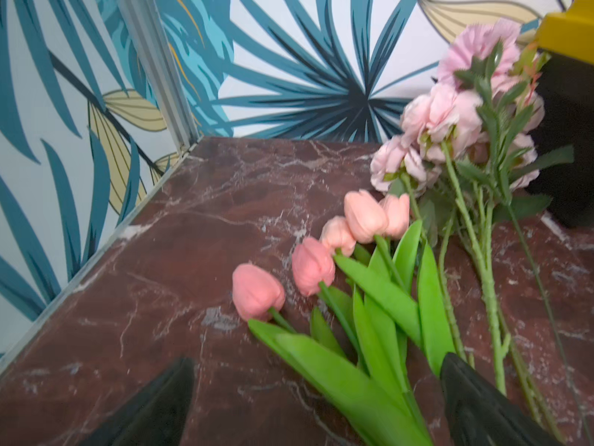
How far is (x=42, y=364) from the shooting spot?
0.198 meters

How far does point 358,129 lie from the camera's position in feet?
1.384

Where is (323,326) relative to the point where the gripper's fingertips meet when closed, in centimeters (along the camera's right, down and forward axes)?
(1.3, 2.4, 9.6)

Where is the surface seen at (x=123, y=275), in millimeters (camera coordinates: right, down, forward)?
(-161, 46, 248)

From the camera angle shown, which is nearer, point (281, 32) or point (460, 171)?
point (460, 171)

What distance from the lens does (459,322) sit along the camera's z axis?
191 millimetres

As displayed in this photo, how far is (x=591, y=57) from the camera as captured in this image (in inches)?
7.93

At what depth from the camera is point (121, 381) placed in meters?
0.185

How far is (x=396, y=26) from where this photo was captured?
12.85 inches

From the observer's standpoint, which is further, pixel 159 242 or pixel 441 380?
pixel 159 242

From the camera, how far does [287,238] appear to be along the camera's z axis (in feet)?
0.873

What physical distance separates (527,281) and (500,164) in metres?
0.104

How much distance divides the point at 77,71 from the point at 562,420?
52.5 cm

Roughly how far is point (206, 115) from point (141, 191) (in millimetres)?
163

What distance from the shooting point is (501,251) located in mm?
235

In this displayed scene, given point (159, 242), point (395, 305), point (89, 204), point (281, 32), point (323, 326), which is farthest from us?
point (281, 32)

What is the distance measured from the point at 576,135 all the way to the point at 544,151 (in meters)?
0.036

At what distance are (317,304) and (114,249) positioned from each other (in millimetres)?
215

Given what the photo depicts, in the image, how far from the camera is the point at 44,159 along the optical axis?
0.276 meters

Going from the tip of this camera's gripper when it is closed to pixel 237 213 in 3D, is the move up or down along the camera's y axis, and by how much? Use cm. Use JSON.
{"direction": "up", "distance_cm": 6.0}

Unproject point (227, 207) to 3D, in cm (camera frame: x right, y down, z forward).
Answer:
(-8.1, -1.8, 30.6)

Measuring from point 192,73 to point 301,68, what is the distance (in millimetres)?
176

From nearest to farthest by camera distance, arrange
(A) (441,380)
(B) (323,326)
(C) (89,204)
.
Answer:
(A) (441,380) < (B) (323,326) < (C) (89,204)

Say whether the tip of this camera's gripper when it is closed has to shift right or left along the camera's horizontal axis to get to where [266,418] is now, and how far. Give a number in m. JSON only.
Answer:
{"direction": "left", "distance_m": 0.026}

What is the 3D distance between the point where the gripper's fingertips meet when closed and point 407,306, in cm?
9.9

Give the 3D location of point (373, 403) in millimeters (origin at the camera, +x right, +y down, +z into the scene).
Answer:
(38, 82, 120)

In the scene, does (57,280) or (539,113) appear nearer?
(539,113)
